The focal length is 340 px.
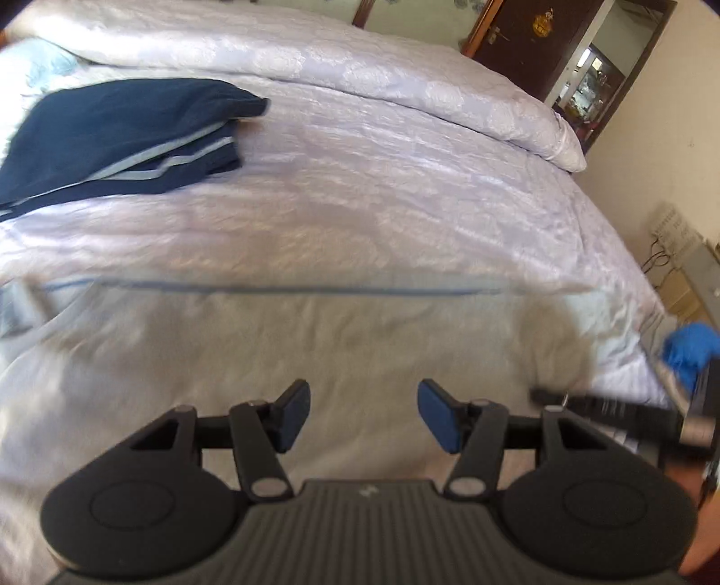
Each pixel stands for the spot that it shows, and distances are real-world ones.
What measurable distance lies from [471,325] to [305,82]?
619mm

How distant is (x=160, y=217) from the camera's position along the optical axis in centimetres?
25.2

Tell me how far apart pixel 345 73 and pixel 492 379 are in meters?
0.67

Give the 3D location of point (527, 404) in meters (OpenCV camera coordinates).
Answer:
(0.142, 0.085, 0.269)

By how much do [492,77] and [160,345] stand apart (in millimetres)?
1262

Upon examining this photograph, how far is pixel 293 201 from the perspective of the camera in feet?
1.07

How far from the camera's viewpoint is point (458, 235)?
400 mm

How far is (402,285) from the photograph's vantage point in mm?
307

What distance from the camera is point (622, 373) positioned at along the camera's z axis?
364mm

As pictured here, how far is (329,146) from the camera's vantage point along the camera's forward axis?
17.01 inches

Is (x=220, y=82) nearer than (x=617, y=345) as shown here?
Yes

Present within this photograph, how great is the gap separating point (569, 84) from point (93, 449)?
343.3 cm

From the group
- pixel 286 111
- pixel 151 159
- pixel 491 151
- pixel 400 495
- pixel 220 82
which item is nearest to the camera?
pixel 400 495

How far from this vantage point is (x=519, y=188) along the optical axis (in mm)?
619

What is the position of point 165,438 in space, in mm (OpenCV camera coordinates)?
(-57, 36, 78)

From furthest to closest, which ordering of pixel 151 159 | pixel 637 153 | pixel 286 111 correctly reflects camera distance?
pixel 637 153, pixel 286 111, pixel 151 159

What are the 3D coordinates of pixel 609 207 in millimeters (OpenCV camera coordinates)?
(1419, -600, 1533)

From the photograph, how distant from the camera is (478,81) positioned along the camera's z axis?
0.81m

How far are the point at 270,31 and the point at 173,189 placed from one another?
26.75 inches

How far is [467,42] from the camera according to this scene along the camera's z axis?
1.54 meters

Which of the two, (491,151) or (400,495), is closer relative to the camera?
(400,495)

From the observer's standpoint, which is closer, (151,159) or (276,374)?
(276,374)

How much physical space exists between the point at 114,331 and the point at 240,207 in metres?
0.17
